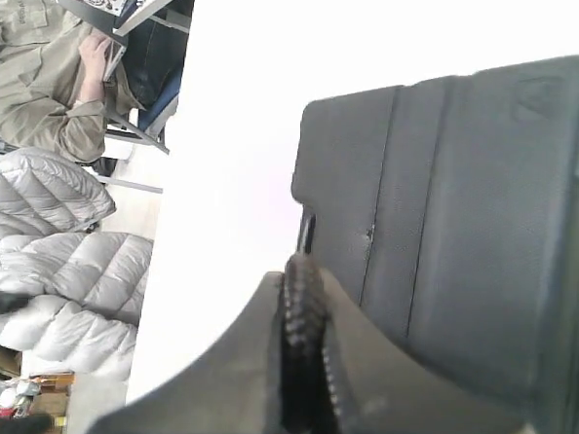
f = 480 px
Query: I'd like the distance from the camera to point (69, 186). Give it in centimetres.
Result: 97.2 centimetres
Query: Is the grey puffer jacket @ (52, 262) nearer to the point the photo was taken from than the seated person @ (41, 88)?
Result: yes
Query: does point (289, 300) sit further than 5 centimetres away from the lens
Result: yes
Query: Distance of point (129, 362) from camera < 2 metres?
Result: yes
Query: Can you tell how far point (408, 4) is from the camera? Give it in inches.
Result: 15.6 inches
